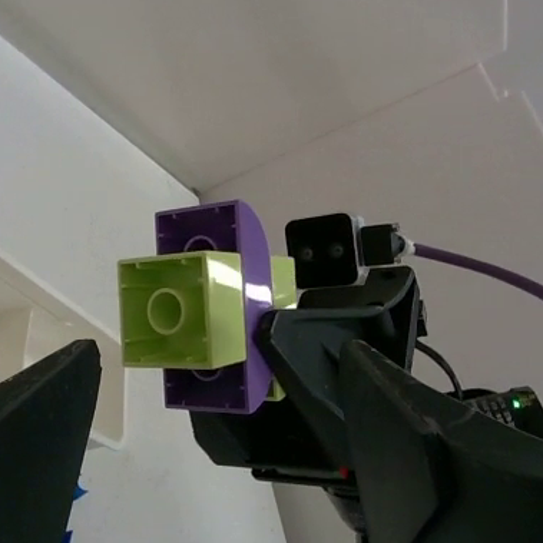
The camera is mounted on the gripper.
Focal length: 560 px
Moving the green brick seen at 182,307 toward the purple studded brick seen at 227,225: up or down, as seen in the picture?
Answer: Up.
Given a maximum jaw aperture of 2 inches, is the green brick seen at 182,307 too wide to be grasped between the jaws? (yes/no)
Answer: No.
